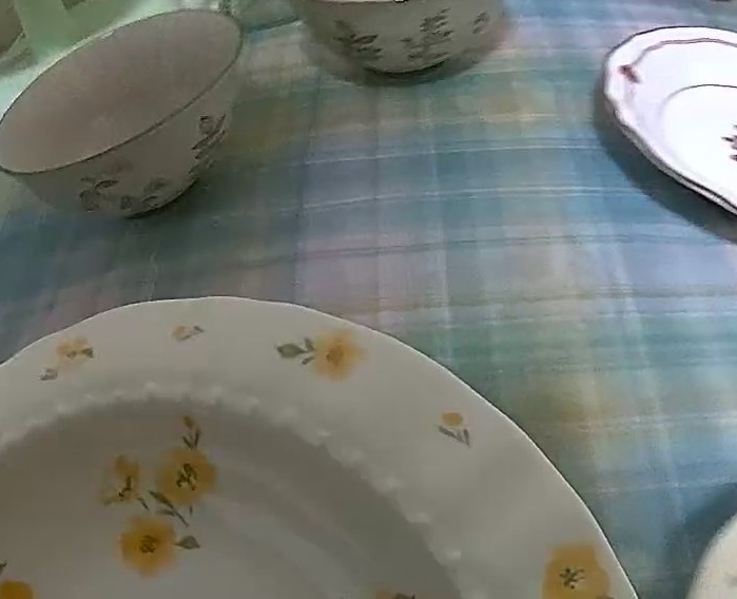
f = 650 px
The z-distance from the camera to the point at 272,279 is 26cm.
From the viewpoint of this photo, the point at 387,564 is 11cm away.
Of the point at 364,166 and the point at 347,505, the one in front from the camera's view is the point at 347,505.
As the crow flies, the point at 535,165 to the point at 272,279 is 12cm.
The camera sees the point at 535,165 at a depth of 28cm.
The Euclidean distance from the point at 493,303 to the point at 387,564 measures 14cm.
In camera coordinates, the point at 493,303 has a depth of 24cm.
